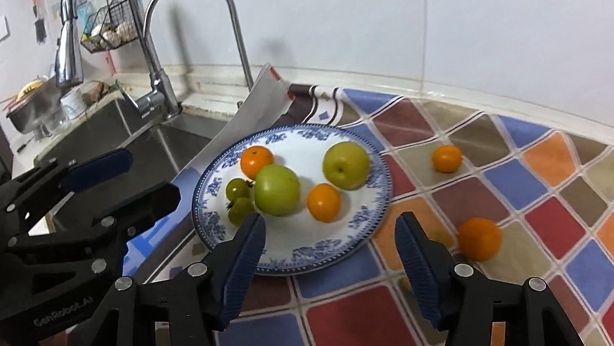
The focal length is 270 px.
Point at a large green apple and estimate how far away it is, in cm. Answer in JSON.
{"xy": [347, 161], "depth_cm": 26.3}
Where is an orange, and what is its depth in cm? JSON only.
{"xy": [480, 237], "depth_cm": 18.5}
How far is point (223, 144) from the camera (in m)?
0.336
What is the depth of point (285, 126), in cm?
37.3
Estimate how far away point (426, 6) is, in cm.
28.7
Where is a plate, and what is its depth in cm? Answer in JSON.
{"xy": [300, 244], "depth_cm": 22.9}
